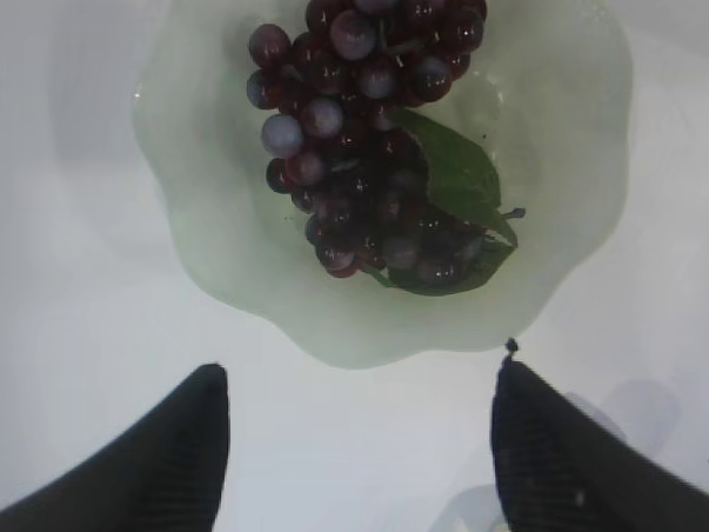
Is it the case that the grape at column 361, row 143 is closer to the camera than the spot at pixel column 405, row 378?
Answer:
Yes
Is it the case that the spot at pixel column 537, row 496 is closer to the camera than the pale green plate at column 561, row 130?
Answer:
Yes
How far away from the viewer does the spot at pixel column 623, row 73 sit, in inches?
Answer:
10.4 in
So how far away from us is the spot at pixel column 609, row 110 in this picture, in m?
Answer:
0.273 m
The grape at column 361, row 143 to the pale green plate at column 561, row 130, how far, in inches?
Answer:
4.2 in
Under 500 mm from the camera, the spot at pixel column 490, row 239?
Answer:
Yes
